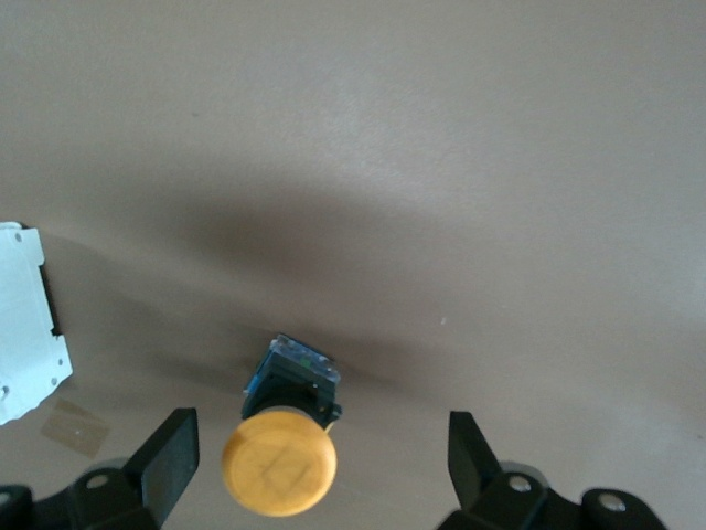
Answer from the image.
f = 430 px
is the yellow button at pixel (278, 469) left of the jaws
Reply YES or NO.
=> YES.
